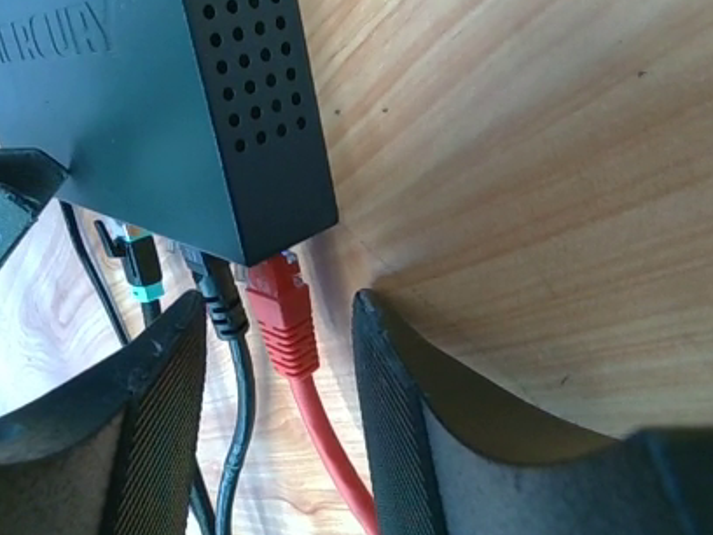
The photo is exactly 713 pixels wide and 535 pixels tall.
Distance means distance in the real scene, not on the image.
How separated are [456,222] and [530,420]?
0.047 m

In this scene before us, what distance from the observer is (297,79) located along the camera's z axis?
0.430 feet

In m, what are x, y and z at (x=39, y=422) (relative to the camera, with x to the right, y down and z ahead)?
(-0.037, 0.018, 0.077)

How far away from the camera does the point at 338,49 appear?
126 mm

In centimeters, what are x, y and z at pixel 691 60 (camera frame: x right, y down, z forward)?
(4.0, -2.5, 8.4)

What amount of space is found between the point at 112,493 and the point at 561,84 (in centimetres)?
7.8

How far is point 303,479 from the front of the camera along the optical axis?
213mm

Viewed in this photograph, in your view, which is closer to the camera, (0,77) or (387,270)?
(387,270)

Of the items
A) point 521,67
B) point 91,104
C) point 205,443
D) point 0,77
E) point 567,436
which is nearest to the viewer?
point 567,436

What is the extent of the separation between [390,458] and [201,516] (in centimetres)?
16.8

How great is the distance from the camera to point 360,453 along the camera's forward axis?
0.180 meters

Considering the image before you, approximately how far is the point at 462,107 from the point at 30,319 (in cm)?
40.7

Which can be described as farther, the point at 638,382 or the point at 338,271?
the point at 338,271

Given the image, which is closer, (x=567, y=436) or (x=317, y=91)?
(x=567, y=436)

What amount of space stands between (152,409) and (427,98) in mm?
67

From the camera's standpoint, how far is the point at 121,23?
0.131 m

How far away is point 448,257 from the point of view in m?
0.127

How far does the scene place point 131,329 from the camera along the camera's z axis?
0.931 ft

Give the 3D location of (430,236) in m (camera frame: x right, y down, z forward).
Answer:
(0.014, -0.006, 0.128)

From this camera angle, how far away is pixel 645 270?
10.0cm

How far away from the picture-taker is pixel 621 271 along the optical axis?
10.3 cm

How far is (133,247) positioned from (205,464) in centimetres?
11.4

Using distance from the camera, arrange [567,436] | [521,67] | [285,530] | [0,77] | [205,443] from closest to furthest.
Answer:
[567,436]
[521,67]
[0,77]
[285,530]
[205,443]
